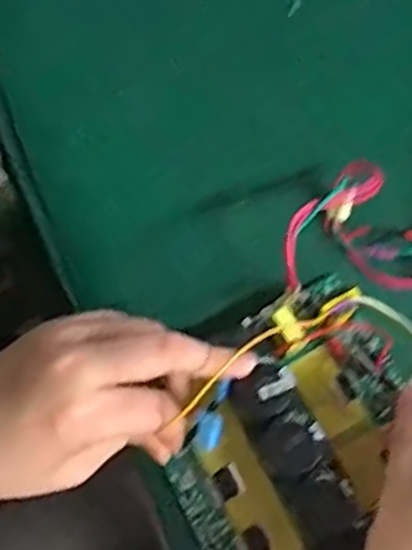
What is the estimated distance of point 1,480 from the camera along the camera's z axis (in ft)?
1.110

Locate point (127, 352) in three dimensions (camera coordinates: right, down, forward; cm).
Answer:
(-3.5, 3.4, 32.6)

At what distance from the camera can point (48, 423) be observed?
32.1cm

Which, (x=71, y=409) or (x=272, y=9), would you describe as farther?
(x=272, y=9)

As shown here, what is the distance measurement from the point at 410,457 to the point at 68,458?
155 millimetres

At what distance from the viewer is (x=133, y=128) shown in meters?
0.478

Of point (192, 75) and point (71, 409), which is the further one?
point (192, 75)

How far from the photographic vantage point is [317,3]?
496 millimetres

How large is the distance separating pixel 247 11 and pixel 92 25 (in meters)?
0.112

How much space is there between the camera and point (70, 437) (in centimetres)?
32.4

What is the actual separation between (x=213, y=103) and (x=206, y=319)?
0.504ft

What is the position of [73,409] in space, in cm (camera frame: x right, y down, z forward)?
(-5.7, 5.7, 31.9)

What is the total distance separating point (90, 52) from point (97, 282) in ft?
0.553

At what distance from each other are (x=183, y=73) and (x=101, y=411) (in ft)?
0.863

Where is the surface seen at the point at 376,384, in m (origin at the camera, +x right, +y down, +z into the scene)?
(0.098, 0.062, 0.400)

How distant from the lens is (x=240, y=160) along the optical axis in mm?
462

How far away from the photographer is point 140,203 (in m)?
0.462

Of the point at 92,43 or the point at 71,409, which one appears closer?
the point at 71,409

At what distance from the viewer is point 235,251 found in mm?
438

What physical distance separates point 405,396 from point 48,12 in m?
0.360

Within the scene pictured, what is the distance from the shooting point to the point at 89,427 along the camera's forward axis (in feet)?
1.060
